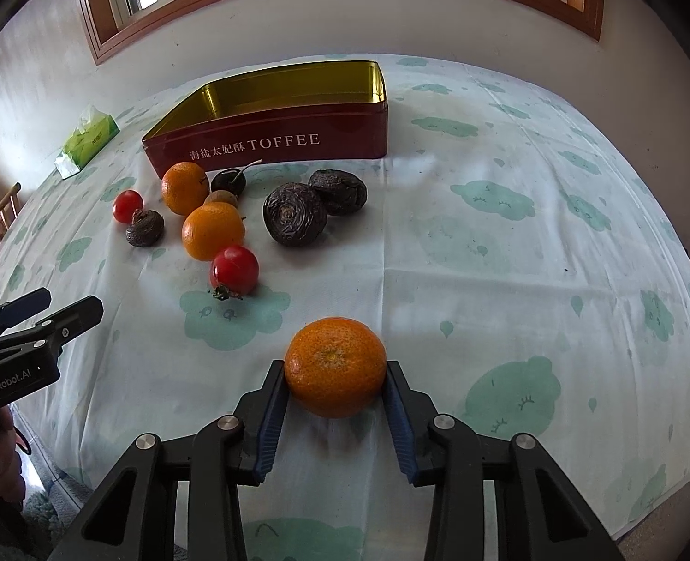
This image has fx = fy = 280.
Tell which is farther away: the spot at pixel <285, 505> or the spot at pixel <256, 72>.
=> spot at pixel <256, 72>
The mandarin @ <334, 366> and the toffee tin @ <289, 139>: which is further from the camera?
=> toffee tin
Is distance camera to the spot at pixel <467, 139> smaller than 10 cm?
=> no
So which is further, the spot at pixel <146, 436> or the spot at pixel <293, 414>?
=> spot at pixel <293, 414>
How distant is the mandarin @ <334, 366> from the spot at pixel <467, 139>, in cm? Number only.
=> 26.1
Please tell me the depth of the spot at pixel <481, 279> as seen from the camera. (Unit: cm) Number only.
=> 15.2
